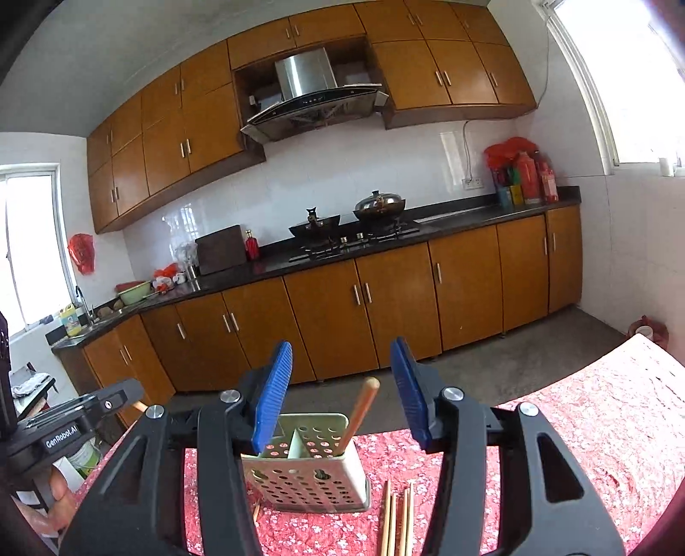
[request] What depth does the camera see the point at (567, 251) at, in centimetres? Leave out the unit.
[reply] 124.2
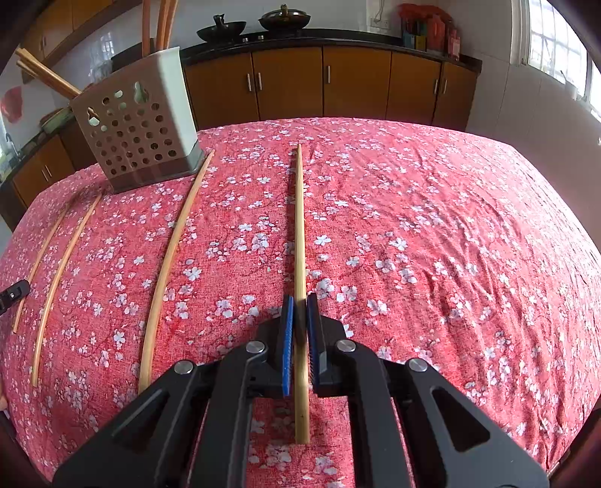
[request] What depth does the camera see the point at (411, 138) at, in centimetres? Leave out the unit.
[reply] 28.7
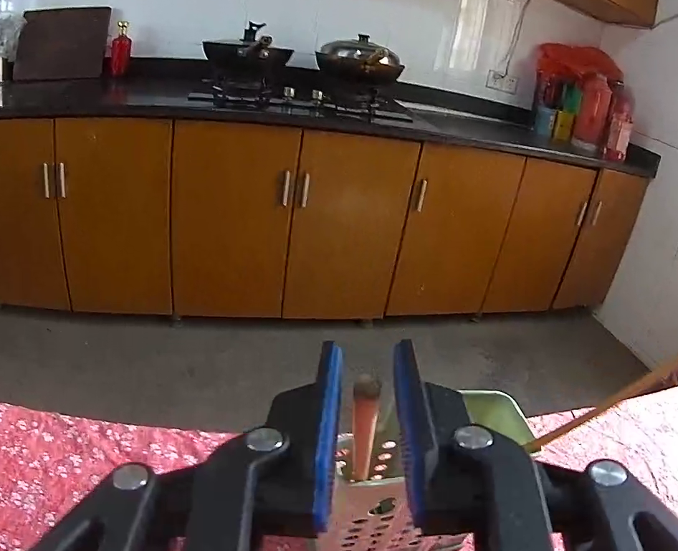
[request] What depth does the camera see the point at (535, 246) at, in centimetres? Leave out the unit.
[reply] 164.5
